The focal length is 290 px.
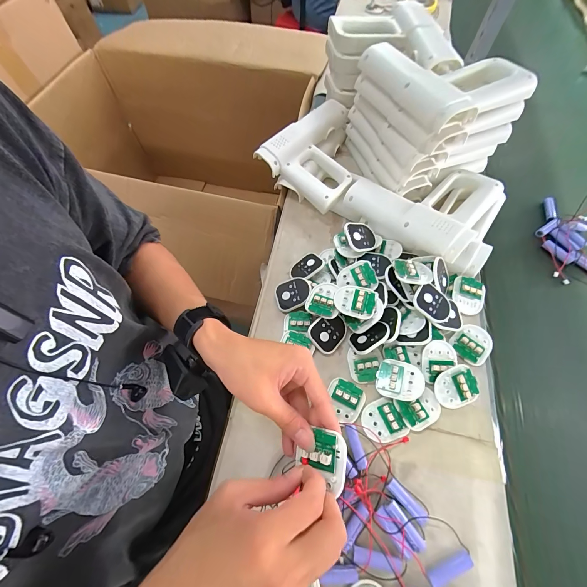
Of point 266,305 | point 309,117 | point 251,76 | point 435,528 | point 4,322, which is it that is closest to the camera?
point 4,322

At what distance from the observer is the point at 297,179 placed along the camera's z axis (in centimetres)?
52.1

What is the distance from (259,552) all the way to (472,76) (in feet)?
2.060

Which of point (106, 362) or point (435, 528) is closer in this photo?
point (106, 362)

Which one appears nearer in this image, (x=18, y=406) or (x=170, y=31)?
(x=18, y=406)

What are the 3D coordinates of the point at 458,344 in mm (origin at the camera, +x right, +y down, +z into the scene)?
(235, 72, 411)

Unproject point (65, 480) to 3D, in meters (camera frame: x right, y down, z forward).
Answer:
(-0.177, 0.145, 0.224)

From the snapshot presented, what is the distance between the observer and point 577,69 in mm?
783

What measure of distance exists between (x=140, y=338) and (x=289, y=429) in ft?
0.601

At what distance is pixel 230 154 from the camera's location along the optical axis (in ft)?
3.444

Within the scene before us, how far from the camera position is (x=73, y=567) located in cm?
25.2

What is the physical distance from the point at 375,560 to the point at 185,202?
0.608m

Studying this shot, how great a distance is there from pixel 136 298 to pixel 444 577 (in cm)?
45.4

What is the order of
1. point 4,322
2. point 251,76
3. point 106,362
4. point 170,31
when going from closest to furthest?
point 4,322
point 106,362
point 251,76
point 170,31

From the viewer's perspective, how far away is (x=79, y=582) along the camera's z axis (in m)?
0.258

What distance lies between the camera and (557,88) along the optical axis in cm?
78.7

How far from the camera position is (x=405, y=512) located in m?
0.326

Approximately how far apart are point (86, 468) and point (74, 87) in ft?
3.733

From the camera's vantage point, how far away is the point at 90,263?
24.0cm

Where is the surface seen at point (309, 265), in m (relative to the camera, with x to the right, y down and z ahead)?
(0.025, -0.045, 0.469)

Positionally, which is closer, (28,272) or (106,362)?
(28,272)

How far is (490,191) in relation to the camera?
476 mm

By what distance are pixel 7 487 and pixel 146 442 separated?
115 mm
